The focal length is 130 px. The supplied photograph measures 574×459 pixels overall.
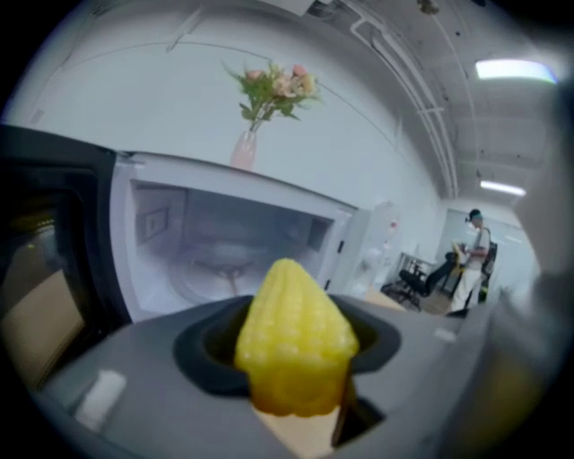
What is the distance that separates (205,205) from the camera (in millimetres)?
356

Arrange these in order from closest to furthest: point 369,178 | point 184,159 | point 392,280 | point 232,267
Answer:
point 184,159 → point 232,267 → point 369,178 → point 392,280

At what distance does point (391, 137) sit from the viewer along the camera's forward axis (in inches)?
51.51

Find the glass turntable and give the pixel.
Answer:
[215,273]

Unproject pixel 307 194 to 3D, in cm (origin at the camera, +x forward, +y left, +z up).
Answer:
(17.5, -2.4, 4.8)

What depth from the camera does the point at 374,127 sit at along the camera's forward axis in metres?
1.151

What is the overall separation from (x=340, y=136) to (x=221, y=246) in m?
1.240

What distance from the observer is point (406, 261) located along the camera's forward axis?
199.1 centimetres

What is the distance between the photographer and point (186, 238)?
34.4 centimetres

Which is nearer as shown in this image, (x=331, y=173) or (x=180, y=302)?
(x=180, y=302)

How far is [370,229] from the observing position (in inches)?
8.21

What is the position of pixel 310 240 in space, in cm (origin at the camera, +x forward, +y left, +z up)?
(26.6, -4.4, -2.2)

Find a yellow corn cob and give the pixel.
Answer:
[294, 333]

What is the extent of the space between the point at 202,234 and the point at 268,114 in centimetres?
37.1

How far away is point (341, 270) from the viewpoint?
0.229 metres

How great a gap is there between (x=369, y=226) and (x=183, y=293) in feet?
1.088

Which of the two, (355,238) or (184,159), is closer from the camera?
(184,159)

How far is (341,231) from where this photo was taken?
0.220 meters

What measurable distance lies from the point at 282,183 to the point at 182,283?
0.244m
